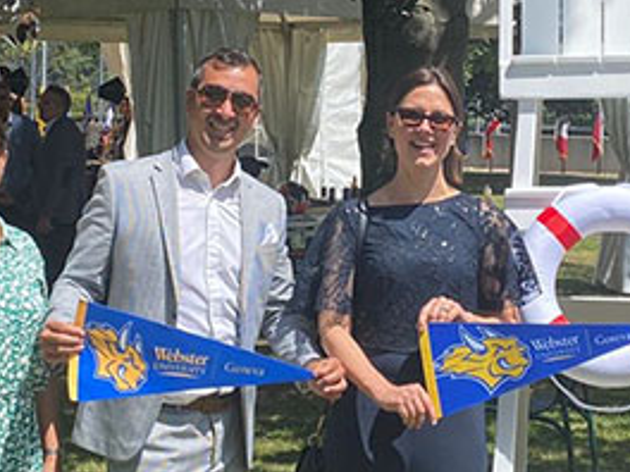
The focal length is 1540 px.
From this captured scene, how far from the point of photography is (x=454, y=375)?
3305mm

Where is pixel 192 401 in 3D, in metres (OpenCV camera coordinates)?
(-0.27, 0.37, 3.41)

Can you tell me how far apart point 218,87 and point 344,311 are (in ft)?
1.86

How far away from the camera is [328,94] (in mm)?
21844

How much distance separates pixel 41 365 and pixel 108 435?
0.21 meters

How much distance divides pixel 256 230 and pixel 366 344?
36cm

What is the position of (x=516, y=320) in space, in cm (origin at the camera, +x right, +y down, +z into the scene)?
(46, 19, 352)

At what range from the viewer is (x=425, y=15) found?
8.52 meters

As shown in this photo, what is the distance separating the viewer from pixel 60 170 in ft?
32.7

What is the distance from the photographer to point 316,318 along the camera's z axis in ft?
11.4

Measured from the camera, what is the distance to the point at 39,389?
3.42m

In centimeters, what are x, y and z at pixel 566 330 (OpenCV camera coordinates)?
(55, 21, 335)

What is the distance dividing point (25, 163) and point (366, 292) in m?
6.95

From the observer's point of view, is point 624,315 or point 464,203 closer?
point 464,203

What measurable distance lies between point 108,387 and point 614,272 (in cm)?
1073

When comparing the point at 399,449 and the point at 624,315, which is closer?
the point at 399,449

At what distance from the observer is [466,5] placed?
9021mm

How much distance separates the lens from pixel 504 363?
3319mm

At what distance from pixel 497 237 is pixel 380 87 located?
16.6ft

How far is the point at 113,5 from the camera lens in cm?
1079
